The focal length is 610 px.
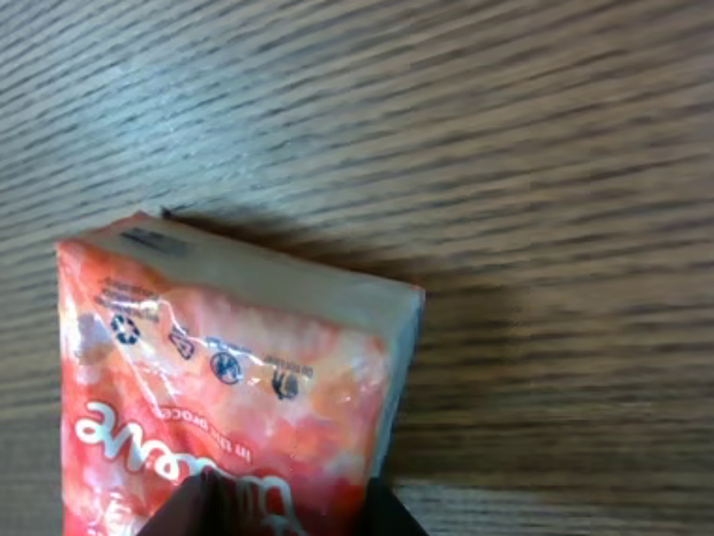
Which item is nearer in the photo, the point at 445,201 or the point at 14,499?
the point at 445,201

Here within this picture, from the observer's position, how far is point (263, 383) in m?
0.079

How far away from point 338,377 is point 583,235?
4.0cm

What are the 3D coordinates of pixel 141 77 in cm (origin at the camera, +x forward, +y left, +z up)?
(10.3, 3.8, 3.3)

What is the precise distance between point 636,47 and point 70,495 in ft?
0.348

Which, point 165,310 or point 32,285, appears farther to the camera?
point 32,285

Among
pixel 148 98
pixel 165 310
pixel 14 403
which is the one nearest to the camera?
pixel 165 310

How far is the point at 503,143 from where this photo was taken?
88 mm

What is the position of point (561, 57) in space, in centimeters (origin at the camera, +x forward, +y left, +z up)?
(8.4, -2.6, 2.8)

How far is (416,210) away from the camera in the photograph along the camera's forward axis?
94 mm

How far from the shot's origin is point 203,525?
78 millimetres

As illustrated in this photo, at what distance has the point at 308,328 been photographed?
0.078m

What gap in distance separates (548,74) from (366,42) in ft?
0.085

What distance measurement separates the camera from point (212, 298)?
0.081 meters

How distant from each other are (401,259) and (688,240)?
0.038 meters

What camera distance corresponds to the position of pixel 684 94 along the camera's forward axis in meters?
0.081

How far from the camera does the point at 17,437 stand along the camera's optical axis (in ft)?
0.444

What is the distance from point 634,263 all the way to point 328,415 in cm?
4.6

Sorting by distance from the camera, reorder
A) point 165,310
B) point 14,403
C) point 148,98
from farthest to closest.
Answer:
point 14,403 → point 148,98 → point 165,310

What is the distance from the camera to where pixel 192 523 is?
0.073 metres

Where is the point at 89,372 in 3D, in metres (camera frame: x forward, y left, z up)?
(0.088, 0.041, -0.016)

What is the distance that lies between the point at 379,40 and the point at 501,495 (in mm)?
73

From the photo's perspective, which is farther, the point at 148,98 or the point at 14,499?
the point at 14,499
